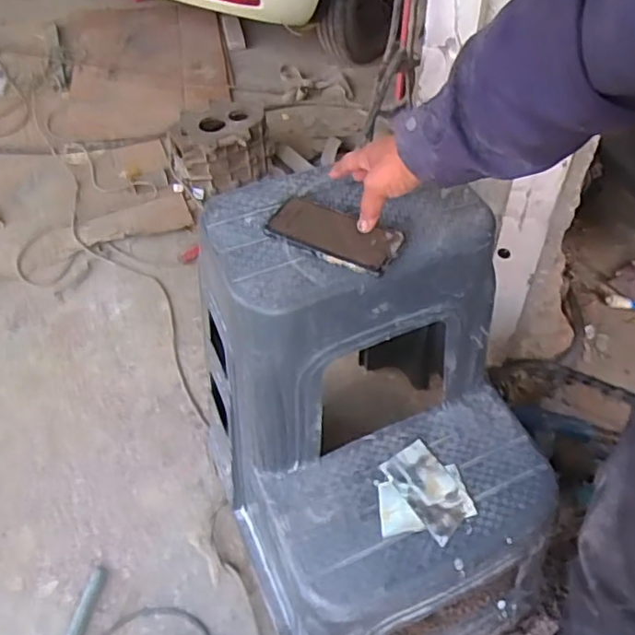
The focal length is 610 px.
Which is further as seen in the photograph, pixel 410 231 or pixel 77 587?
pixel 77 587

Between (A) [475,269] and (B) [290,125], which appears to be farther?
(B) [290,125]

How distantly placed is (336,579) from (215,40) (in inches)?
89.54

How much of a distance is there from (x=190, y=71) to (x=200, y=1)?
290mm

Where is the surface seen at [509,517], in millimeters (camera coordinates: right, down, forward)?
(257, 265, 848)

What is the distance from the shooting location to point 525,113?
0.423 m

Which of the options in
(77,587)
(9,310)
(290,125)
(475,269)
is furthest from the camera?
(290,125)

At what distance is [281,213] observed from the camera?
0.751 m

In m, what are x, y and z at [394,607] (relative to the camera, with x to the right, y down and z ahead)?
(0.098, 0.363, 0.812)

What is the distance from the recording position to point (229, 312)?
0.731 m

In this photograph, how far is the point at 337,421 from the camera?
1.335 m

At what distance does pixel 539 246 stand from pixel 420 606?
0.615 m

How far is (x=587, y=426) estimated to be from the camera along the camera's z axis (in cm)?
124.5

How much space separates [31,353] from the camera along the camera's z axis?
1463 millimetres

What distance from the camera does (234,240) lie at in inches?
29.01

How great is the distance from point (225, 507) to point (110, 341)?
542 millimetres

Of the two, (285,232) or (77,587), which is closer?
(285,232)

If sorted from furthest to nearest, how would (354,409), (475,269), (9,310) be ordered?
(9,310)
(354,409)
(475,269)

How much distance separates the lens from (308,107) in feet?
6.754

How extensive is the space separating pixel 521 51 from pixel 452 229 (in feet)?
1.185

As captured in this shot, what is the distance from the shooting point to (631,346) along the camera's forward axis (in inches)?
54.81

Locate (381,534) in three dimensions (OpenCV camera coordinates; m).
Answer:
(0.084, 0.283, 0.840)

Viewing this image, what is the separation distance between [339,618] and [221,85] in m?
1.921
